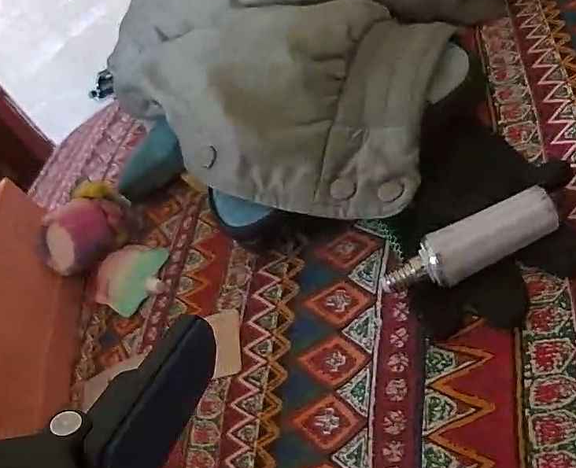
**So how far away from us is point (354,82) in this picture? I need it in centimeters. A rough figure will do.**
38 cm

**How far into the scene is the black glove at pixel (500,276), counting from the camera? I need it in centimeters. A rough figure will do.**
29 cm

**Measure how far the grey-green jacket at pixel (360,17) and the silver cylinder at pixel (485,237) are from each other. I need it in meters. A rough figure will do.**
0.21 m

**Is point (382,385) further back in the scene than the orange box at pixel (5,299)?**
No

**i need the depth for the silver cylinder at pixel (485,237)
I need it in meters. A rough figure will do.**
0.28 m

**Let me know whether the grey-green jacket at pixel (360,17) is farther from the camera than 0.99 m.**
No

